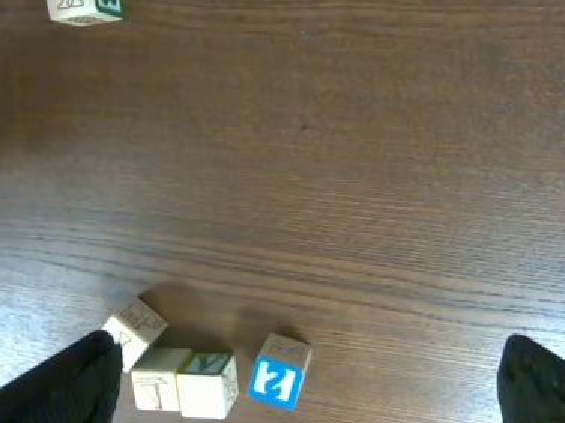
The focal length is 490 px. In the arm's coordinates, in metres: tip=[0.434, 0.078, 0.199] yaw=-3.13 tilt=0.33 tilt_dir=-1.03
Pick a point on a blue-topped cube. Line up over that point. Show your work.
Blue-topped cube: at (275, 381)
Where the gripper would land: (366, 189)
Gap right in the picture ≈ -0.049 m
Gap up in the picture ≈ -0.116 m
Picture right, in the arm's axes = (cos(yaw), sin(yaw)) = (cos(-3.13), sin(-3.13)) = (-1.000, -0.012)
Picture up, in the arm's axes = (-sin(yaw), cos(yaw)) = (0.012, -1.000)
Move = gap right × picture right + gap up × picture up = -0.049 × (-1.000, -0.012) + (-0.116) × (0.012, -1.000) = (0.048, 0.117) m
Target = tip + move = (0.434, 0.078) + (0.048, 0.117) = (0.482, 0.195) m
Length of the move = √(0.048² + 0.117²) = 0.126 m
Lined up already (within 0.02 m)? 0.126 ≥ 0.02, so no
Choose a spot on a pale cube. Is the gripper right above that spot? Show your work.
Pale cube: at (158, 363)
Where the gripper would land: (366, 189)
Gap right in the picture ≈ -0.131 m
Gap up in the picture ≈ -0.118 m
Picture right, in the arm's axes = (cos(yaw), sin(yaw)) = (cos(-3.13), sin(-3.13)) = (-1.000, -0.012)
Picture up, in the arm's axes = (-sin(yaw), cos(yaw)) = (0.012, -1.000)
Move = gap right × picture right + gap up × picture up = -0.131 × (-1.000, -0.012) + (-0.118) × (0.012, -1.000) = (0.130, 0.120) m
Target = tip + move = (0.434, 0.078) + (0.130, 0.120) = (0.564, 0.198) m
Length of the move = √(0.130² + 0.120²) = 0.177 m
Lined up (within 0.02 m)? 0.177 ≥ 0.02, so no
